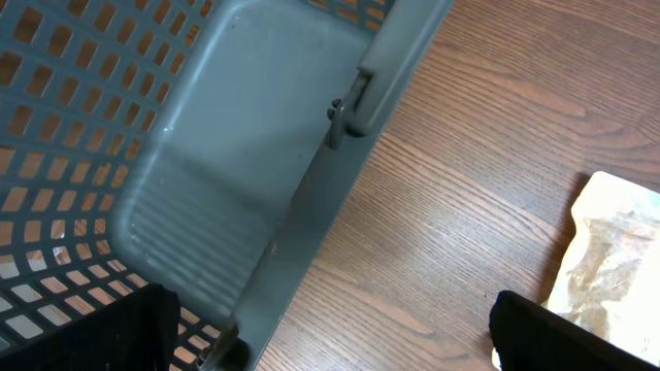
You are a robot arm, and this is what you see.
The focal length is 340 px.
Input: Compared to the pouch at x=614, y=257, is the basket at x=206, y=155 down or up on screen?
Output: up
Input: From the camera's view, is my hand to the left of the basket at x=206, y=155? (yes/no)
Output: no
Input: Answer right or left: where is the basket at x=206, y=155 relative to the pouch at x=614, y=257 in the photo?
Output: left
